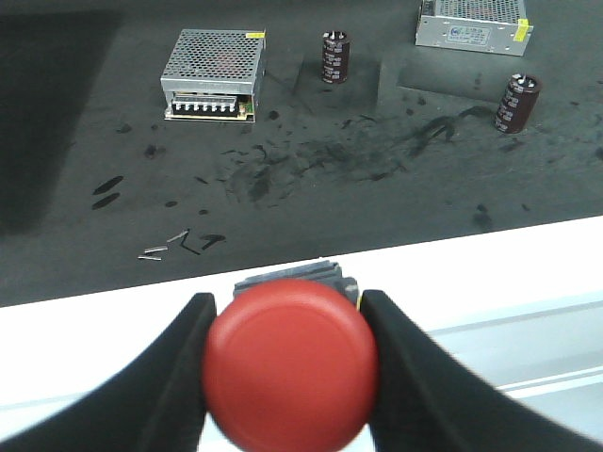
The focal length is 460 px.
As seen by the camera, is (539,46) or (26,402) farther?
(539,46)

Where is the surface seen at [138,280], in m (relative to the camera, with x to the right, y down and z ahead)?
(-0.118, 0.057, 0.362)

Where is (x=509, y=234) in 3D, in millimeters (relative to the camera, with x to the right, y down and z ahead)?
(170, 22, 365)

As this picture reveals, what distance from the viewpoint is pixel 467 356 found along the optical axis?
35.4 centimetres

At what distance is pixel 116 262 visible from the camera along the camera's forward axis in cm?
37.3

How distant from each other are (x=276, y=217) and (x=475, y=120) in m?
0.245

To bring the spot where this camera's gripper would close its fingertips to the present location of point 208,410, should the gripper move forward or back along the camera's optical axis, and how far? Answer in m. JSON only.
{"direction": "back", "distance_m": 0.020}

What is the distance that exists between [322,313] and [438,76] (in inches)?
19.88

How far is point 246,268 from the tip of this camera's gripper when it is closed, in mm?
250

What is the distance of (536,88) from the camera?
442 millimetres

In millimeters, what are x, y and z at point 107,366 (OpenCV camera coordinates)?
(-117, 103, 300)

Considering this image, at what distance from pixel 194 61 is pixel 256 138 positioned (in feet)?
0.377

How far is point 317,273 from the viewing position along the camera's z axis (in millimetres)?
257

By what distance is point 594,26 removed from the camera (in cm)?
62.4

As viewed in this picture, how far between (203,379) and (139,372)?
0.063 ft

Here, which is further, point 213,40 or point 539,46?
point 539,46

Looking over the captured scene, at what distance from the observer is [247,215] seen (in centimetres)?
40.5

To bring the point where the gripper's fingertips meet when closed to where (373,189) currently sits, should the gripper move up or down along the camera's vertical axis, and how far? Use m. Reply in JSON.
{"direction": "up", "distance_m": 0.045}

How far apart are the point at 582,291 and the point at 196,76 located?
0.390 meters

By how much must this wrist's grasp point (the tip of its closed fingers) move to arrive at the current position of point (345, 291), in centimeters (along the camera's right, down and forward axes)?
(2.3, 0.7, 7.9)

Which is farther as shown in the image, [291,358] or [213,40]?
[213,40]

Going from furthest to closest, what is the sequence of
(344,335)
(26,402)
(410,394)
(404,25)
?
(404,25) > (26,402) > (344,335) > (410,394)

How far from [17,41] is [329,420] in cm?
68.7

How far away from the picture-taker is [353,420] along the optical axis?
0.098 metres

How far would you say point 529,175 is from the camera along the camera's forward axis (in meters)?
0.434

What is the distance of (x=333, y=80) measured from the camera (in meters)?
0.538

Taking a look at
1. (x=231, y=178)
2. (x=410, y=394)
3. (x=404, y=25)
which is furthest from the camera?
(x=404, y=25)
